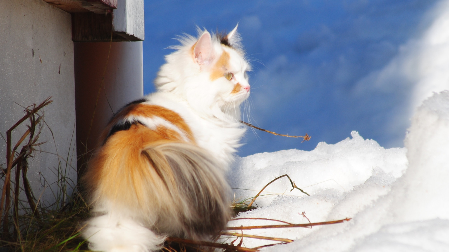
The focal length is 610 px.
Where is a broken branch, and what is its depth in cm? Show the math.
Position in the image: (284, 226)
Edge pixels: (225, 229), (350, 219)
Span in pixels = √((350 - 225)² + (229 - 219)²) = 125 px
Physical span ≈ 18.2 cm
Depth = focal length × physical span / span in pixels = 610 × 18.2 / 125 = 88.8 cm
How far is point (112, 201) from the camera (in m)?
0.851
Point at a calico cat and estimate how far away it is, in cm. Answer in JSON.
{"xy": [169, 158], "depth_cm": 82.3}
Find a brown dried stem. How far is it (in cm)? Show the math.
Position in the image: (19, 166)
Edge pixels: (4, 235), (34, 104)
Span in pixels = √((34 - 4)² + (235 - 104)²) = 134 px
Physical span ≈ 20.0 cm
Depth = focal length × physical span / span in pixels = 610 × 20.0 / 134 = 91.0 cm
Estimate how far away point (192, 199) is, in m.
0.815
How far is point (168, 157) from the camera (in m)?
0.825
